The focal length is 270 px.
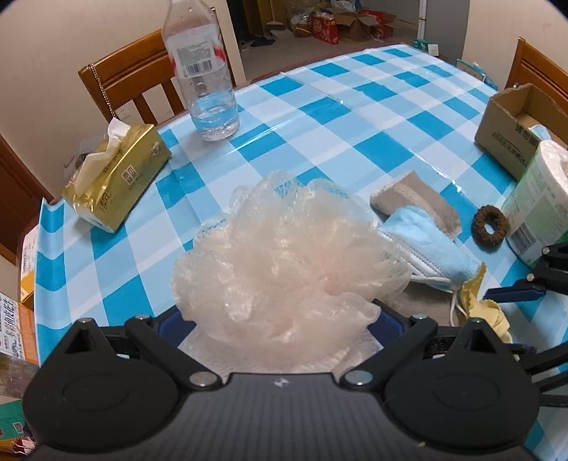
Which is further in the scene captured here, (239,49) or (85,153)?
(239,49)

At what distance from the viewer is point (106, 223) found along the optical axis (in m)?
0.253

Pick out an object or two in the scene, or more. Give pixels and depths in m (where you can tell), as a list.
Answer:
- folded blue face mask (422, 244): 0.168 m
- cardboard box (511, 124)
- netted bath pouf (284, 269)
- blue-and-white checked plastic tablecloth (355, 117): 0.326 m
- brown fabric hair scrunchie (490, 229): 0.214 m

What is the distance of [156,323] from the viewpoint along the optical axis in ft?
0.315

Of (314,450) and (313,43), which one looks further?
(313,43)

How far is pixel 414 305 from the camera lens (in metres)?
0.175

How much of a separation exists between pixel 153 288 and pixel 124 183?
0.436 ft

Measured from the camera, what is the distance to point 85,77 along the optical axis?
1.392 ft

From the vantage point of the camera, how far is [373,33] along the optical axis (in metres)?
2.422

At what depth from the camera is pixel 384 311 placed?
106 mm

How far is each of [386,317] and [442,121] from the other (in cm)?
35.4

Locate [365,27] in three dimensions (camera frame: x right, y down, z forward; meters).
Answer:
(0.975, -2.457, 2.226)

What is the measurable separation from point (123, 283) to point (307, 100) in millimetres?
347

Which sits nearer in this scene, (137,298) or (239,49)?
(137,298)

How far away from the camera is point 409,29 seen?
8.410 feet

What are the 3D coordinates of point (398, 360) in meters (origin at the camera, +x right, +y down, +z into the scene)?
(0.034, 0.036, 0.066)

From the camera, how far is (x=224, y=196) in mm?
277

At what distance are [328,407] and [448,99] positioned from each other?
0.492 meters
